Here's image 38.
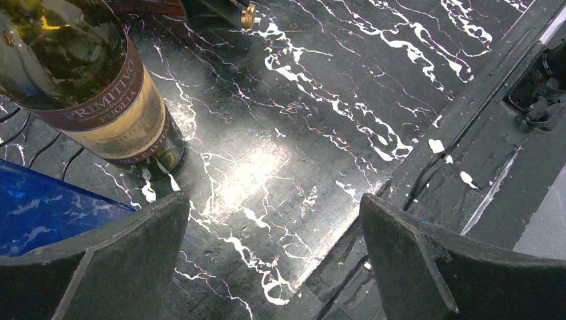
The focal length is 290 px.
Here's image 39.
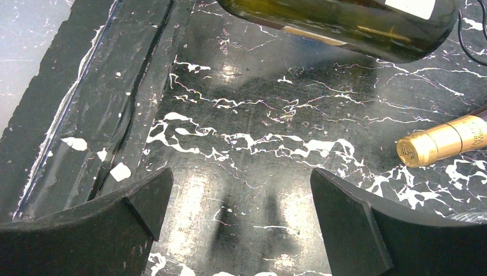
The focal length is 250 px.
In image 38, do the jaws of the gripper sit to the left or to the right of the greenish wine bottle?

right

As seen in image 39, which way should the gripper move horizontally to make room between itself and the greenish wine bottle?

left

